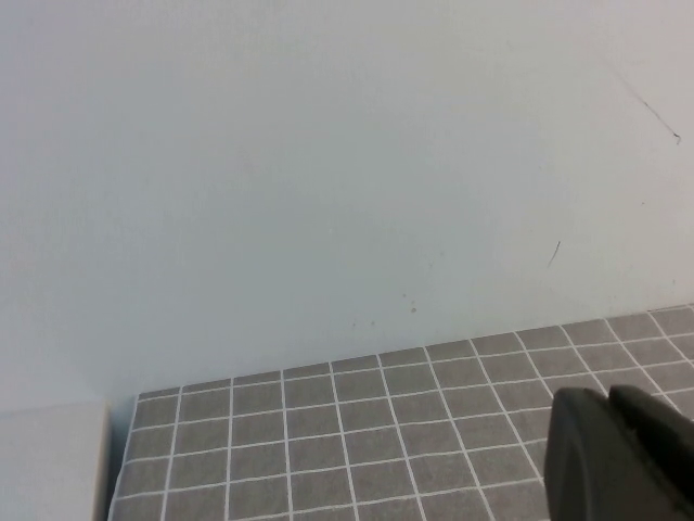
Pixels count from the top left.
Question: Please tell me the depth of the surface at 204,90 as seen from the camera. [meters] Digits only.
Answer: 0.501

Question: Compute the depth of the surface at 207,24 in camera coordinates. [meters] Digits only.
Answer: 0.477

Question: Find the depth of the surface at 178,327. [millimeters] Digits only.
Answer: 612

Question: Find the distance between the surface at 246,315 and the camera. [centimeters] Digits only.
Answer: 61.9

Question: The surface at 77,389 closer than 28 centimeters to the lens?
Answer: no

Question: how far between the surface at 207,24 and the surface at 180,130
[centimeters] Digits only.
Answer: 8.4

